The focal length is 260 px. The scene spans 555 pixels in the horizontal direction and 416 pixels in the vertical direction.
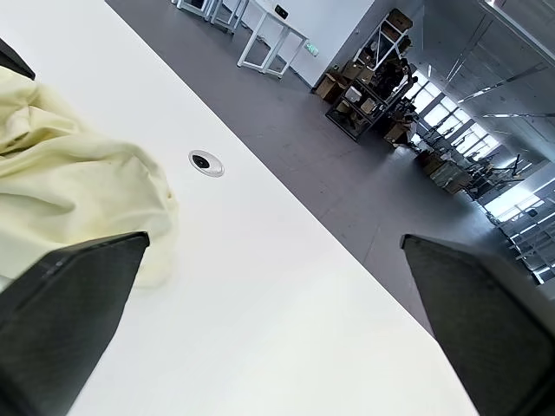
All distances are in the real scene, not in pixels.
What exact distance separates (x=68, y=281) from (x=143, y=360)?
17.9 centimetres

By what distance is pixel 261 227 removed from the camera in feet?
1.287

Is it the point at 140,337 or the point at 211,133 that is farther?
the point at 211,133

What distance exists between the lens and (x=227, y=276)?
0.298 m

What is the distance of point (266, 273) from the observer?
33.8 centimetres

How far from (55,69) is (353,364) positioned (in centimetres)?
54.0

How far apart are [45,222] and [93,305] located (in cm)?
21.1

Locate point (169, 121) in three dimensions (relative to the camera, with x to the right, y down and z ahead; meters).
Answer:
(-0.174, -0.163, 0.427)

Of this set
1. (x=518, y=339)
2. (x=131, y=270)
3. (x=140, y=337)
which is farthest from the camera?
(x=140, y=337)

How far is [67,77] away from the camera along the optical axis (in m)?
0.348

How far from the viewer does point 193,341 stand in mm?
233

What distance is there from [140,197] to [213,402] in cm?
21.6

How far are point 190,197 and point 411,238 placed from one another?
0.300 metres

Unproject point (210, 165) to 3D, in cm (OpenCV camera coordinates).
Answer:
(-10.5, -8.8, 41.2)

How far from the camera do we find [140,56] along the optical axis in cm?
50.7

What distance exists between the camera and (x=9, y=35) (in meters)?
0.332

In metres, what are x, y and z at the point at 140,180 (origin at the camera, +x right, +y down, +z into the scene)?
(-0.159, -0.048, 0.306)

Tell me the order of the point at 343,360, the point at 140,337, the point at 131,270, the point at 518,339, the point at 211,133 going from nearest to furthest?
the point at 518,339 < the point at 131,270 < the point at 140,337 < the point at 343,360 < the point at 211,133

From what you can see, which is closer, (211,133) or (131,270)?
(131,270)

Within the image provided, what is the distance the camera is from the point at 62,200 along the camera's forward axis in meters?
0.238

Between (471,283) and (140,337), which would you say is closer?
(471,283)

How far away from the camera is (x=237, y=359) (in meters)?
0.245

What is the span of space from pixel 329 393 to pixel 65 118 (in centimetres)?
42.0
